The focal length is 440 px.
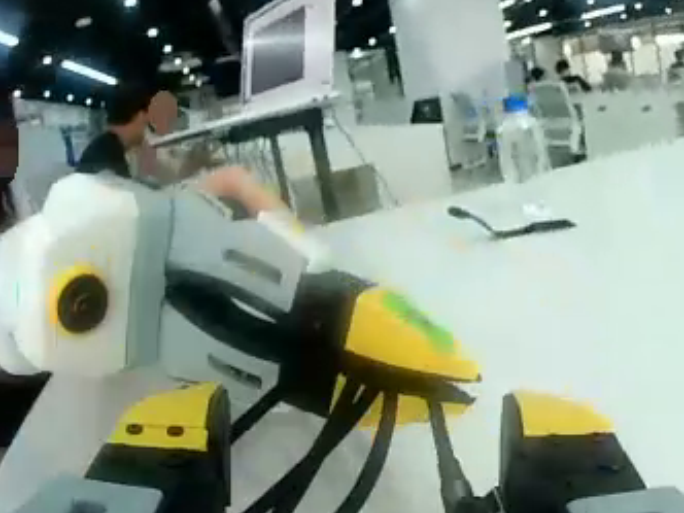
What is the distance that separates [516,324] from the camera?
0.900ft

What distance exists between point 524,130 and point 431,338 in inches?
16.14

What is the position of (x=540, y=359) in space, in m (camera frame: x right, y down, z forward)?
(0.113, 0.063, 0.230)

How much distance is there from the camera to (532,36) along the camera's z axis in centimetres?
435.6

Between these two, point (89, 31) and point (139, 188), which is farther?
point (89, 31)

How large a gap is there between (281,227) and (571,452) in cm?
11.7

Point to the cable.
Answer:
[301,472]

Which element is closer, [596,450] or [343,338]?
[596,450]

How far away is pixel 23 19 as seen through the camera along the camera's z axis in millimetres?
3289

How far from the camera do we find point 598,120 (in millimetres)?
2420

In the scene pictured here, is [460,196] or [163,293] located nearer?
[163,293]

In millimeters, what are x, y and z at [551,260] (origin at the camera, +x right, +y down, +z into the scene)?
(183, 8, 353)

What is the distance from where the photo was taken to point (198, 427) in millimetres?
91

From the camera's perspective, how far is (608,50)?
387.8 cm

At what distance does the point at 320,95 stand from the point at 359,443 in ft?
2.04

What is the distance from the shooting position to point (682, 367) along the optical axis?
0.582 feet

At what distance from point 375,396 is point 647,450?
0.408ft

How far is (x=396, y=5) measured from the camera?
4.53 meters
